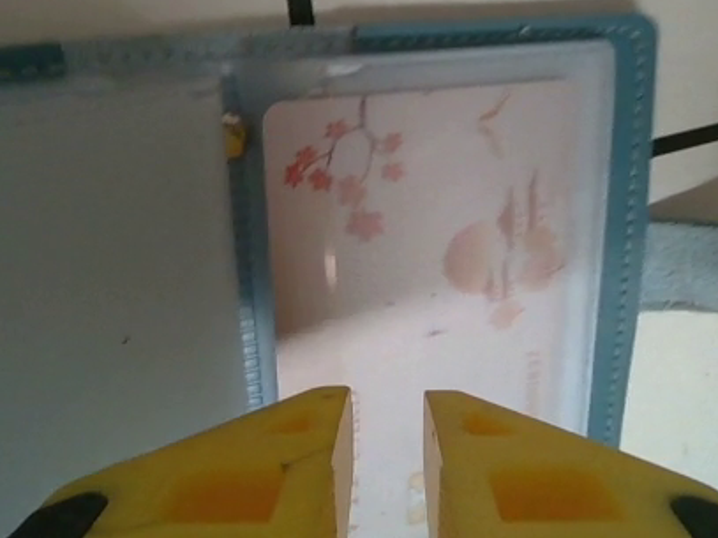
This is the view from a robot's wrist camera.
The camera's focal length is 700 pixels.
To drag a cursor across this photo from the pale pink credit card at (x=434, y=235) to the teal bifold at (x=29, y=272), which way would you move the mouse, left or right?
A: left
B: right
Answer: A
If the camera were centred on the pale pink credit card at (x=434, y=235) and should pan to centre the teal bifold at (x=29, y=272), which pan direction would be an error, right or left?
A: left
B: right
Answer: B
